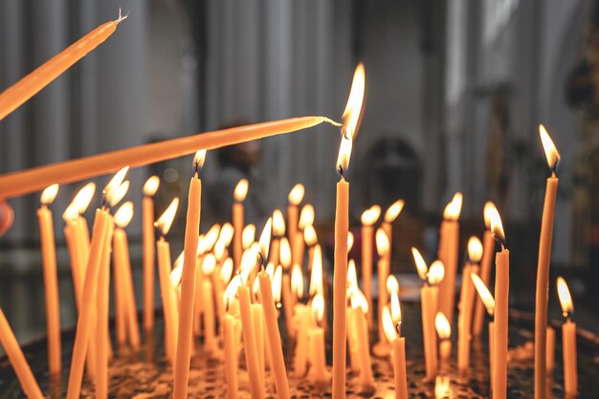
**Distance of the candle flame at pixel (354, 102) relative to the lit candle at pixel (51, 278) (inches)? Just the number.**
12.5

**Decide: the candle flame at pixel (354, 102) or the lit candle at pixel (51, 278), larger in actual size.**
lit candle

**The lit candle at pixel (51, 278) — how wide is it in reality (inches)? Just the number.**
0.4

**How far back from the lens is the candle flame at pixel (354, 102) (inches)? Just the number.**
22.9

